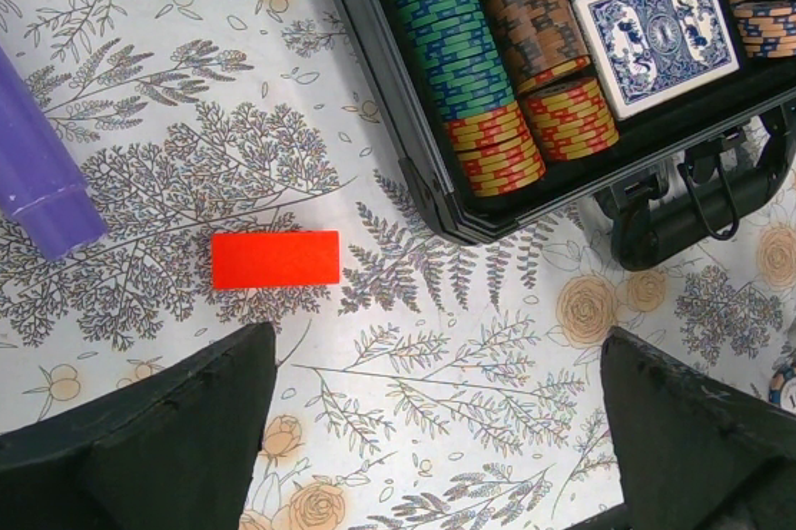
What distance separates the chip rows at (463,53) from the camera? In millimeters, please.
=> Roughly 266mm from the viewpoint.
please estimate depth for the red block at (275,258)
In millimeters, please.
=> It's 267mm away.
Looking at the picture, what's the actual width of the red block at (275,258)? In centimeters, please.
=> Probably around 2.4cm.
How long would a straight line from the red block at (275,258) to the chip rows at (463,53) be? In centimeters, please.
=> Around 12.0cm, point to point.
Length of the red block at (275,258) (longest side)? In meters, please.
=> I'd put the red block at (275,258) at 0.054m.
